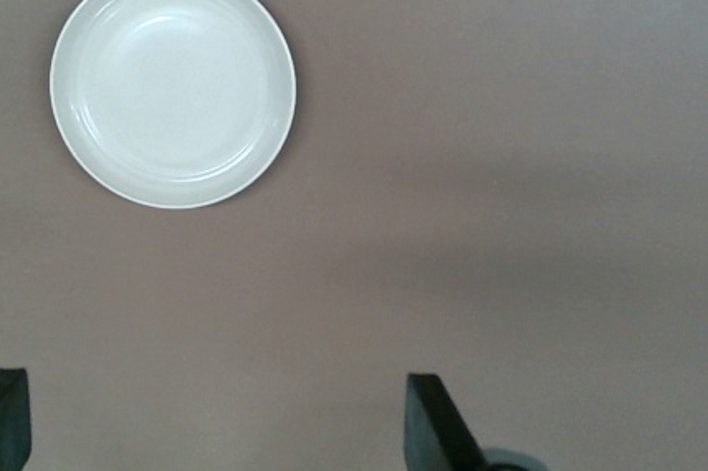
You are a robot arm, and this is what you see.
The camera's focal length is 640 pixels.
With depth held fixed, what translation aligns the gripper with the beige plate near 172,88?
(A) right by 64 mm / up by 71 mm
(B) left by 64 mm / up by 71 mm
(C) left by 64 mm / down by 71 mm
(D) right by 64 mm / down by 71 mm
B
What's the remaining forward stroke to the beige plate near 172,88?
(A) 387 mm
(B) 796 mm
A
